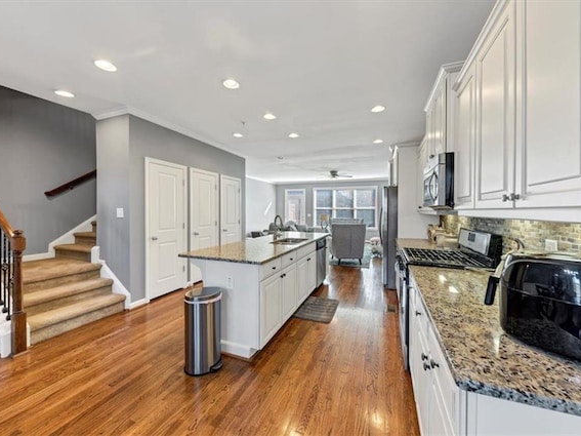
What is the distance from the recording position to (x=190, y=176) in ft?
14.6

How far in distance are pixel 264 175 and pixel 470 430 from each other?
30.1ft

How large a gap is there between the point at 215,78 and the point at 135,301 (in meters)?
2.94

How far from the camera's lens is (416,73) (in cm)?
245

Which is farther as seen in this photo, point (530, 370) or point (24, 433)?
point (24, 433)

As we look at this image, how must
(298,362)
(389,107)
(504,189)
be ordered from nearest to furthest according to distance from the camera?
1. (504,189)
2. (298,362)
3. (389,107)

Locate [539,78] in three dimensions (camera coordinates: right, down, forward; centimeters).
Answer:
(87, -49, 95)

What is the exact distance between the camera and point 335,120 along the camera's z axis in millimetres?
3720

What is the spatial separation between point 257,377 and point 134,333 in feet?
5.11

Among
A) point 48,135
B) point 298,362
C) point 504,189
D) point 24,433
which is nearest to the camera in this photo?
point 504,189

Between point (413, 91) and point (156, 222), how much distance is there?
3.63 metres

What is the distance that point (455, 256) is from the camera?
7.37ft

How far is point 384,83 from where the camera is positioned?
2650mm

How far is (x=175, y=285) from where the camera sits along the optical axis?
4208 millimetres

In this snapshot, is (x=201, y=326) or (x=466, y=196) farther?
(x=201, y=326)

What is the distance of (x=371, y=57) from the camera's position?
2.21m

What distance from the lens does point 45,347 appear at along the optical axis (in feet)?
8.36

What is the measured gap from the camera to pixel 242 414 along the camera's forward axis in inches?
68.6

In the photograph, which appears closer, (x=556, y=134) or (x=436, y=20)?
(x=556, y=134)

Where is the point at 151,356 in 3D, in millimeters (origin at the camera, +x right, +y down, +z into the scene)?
(-1246, 1235, 2416)

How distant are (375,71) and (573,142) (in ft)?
6.44

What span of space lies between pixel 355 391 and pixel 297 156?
494 cm

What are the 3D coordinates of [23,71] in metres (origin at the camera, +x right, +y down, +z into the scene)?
(-2.44, -1.34, 2.46)
